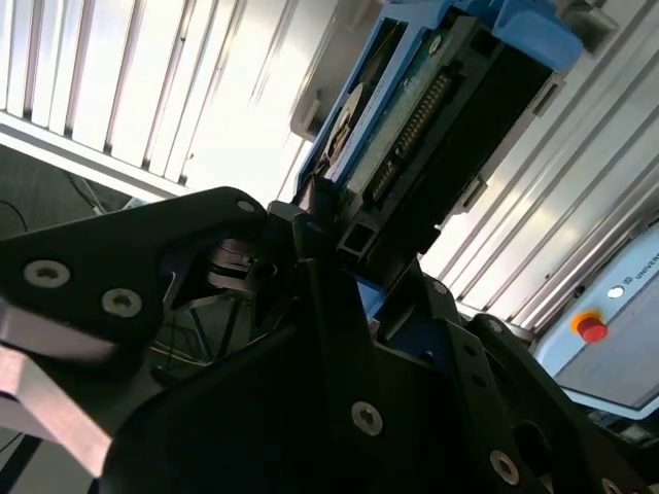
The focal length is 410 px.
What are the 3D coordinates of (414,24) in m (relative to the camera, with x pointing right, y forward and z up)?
(0.026, 0.121, 0.066)

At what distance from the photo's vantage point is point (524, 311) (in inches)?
20.67

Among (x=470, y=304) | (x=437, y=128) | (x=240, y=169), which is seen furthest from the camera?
(x=470, y=304)

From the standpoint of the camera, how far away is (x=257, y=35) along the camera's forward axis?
366mm

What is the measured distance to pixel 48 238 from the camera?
2.80 inches

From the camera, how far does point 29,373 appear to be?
0.063 metres

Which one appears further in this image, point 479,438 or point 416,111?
point 416,111

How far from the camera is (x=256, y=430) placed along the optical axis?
0.063m

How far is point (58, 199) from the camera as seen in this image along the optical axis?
1.352 metres

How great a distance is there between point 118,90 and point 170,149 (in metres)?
0.071

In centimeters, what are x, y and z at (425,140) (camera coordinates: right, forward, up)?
(2.4, 10.1, 2.6)

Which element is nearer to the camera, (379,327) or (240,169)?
(379,327)

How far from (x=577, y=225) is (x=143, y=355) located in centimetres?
50.7

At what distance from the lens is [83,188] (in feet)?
4.380

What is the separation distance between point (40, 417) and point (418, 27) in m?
0.127

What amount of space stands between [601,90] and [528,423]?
1.354 feet

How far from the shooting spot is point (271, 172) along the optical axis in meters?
0.434

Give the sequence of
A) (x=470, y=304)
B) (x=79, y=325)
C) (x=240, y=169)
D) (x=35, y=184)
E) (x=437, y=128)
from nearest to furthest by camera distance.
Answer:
1. (x=79, y=325)
2. (x=437, y=128)
3. (x=240, y=169)
4. (x=470, y=304)
5. (x=35, y=184)

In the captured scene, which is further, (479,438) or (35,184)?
(35,184)

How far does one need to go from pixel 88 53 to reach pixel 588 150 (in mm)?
500

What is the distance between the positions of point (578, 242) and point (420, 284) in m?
0.440

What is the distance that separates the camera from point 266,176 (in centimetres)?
43.6

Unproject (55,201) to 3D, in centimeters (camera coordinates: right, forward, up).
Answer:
(-91.2, 135.4, 14.7)
